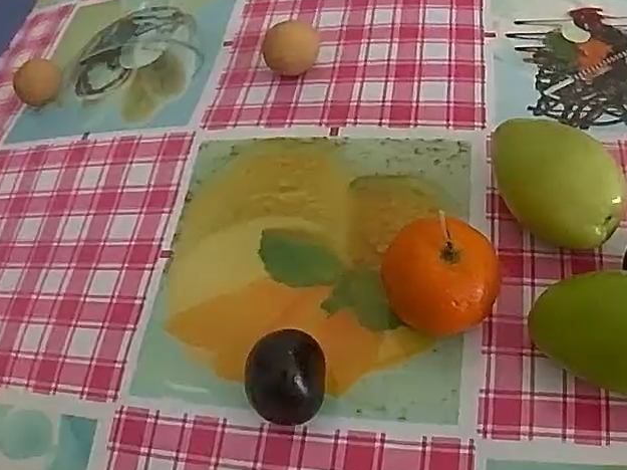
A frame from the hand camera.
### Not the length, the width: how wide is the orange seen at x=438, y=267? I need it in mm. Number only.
36

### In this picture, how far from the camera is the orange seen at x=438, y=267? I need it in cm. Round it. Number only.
18

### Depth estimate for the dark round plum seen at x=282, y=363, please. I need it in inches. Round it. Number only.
7

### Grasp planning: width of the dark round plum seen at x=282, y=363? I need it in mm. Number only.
24

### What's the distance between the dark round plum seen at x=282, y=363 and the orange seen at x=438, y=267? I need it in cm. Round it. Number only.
5

